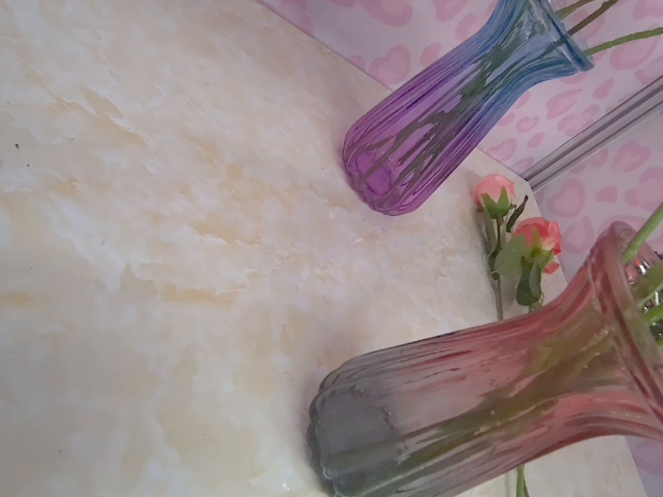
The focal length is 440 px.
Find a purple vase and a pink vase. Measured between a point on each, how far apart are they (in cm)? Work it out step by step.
Purple vase: at (450, 98), depth ≈ 39.0 cm
Pink vase: at (491, 397), depth ≈ 22.1 cm
Difference across the image ≈ 20.9 cm
Depth difference = 39.0 - 22.1 = 16.9 cm
Straight-line distance = √(difference across the image² + depth difference²) = √(20.9² + 16.9²) = 26.9 cm
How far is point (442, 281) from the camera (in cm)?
49.6
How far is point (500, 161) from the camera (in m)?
0.841
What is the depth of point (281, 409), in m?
0.295
